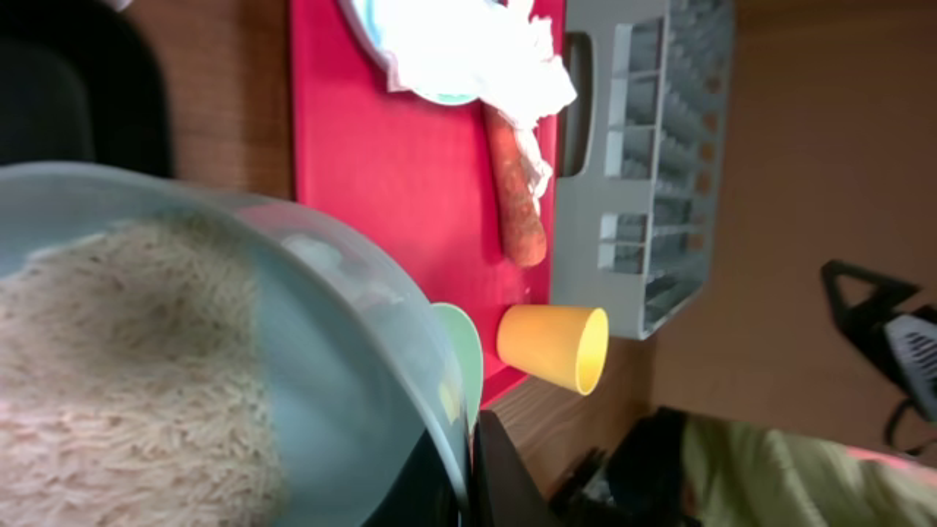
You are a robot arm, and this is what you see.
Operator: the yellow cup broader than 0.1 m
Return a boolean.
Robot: False
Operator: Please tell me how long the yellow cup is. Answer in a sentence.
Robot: The physical length of the yellow cup comes to roughly 0.097 m.
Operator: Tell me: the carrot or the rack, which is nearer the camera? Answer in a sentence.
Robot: Measured from the camera, the closer of the carrot and the rack is the carrot.
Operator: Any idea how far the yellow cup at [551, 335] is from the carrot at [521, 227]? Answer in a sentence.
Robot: As the crow flies, the yellow cup at [551, 335] to the carrot at [521, 227] is 0.092 m.
